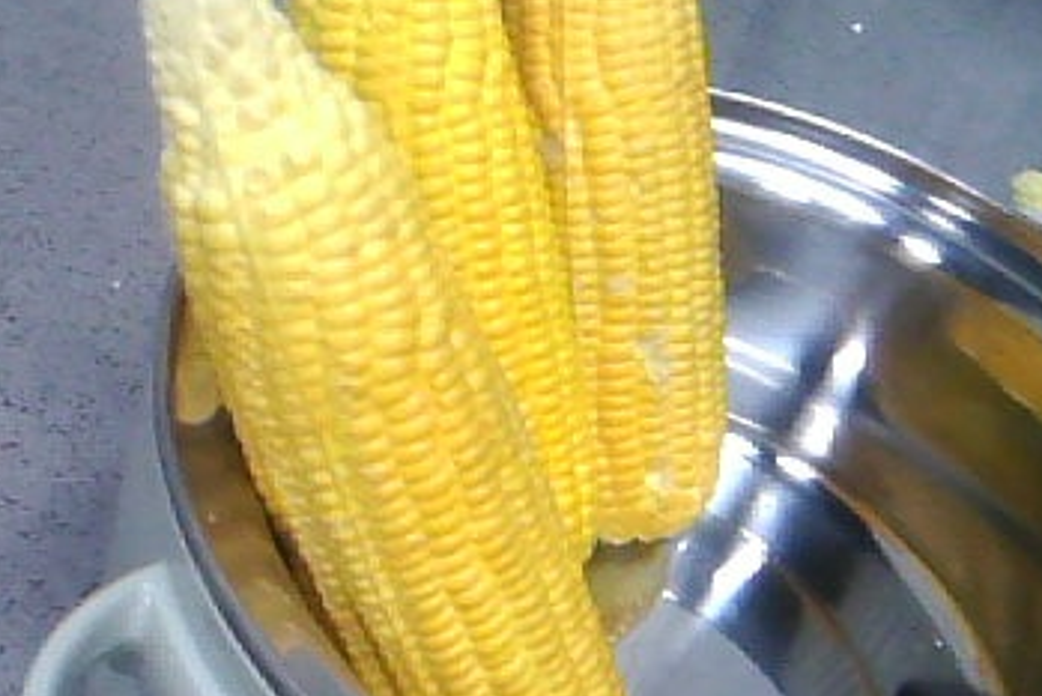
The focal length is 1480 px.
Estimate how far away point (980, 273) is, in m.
0.362
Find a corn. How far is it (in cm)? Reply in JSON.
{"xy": [365, 383], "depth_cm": 24.1}
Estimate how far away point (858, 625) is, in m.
0.381
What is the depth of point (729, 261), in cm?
38.4
